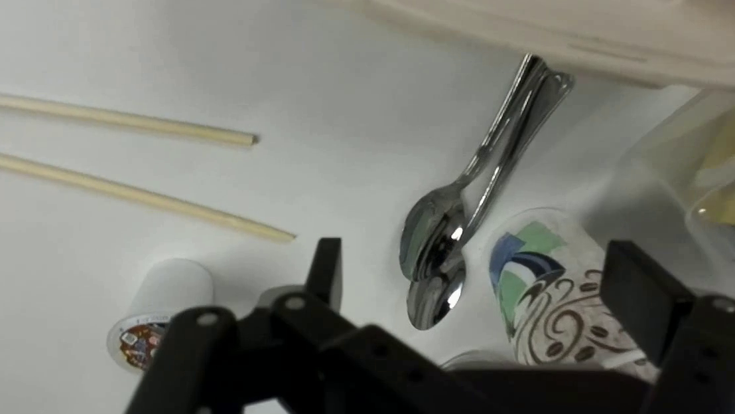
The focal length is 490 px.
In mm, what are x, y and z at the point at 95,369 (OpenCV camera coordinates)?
(-174, 104, 316)

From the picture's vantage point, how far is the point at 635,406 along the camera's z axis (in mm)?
84

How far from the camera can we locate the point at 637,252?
0.143 metres

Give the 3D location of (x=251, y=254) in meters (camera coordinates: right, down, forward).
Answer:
(-0.066, 0.027, 0.278)

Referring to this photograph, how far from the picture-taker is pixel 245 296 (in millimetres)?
295

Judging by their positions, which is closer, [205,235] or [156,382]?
[156,382]

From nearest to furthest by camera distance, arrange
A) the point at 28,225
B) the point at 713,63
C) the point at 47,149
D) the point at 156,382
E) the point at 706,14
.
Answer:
the point at 156,382
the point at 713,63
the point at 706,14
the point at 47,149
the point at 28,225

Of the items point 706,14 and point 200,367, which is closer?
point 200,367

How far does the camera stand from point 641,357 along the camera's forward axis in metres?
0.188

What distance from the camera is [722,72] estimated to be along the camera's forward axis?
0.575 feet

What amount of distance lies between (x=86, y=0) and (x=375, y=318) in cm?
23.0

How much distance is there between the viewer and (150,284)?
0.264m

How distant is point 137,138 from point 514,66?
0.181 m

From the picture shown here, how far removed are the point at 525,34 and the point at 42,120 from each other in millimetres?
207

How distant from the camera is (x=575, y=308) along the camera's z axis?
21.4cm

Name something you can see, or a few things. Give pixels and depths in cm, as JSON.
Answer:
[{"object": "white counter", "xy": [323, 166], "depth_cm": 25.1}]

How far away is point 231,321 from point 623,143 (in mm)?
239

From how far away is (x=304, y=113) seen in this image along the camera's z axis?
234 mm
